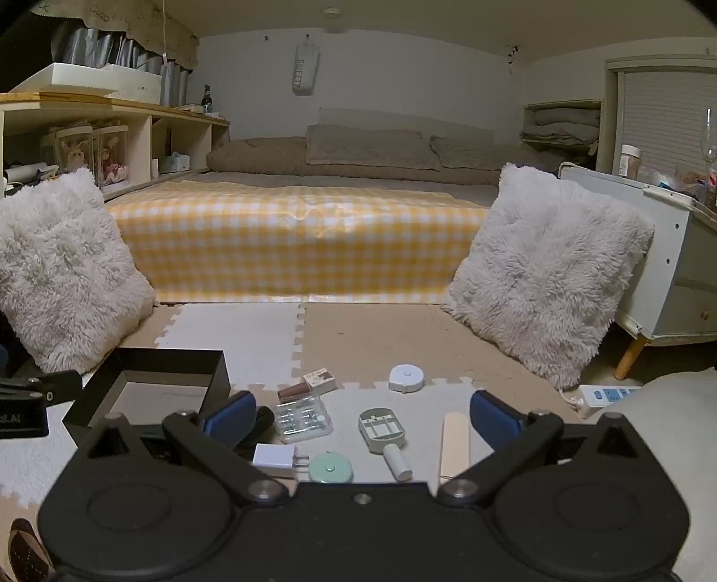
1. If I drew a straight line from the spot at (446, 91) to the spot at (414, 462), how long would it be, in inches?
The distance is about 85.6 in.
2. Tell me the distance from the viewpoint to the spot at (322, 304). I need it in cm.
About 74.3 cm from the camera.
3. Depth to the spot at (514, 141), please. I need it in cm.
The spot at (514, 141) sits about 195.6 cm away.
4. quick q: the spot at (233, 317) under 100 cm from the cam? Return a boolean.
True
